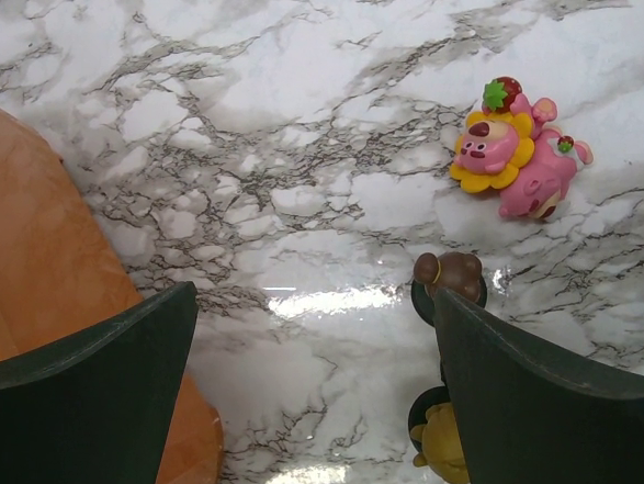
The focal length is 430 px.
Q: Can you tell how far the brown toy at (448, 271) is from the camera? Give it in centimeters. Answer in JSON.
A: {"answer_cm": 22.5}
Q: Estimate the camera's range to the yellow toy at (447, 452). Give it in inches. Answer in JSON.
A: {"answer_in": 8.2}
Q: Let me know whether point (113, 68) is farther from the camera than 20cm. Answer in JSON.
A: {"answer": true}
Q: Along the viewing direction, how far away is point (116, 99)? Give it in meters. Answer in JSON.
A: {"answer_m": 0.361}
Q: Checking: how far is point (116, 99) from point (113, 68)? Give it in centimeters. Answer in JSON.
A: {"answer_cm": 3.0}
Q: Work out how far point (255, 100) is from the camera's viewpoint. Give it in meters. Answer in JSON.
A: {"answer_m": 0.332}
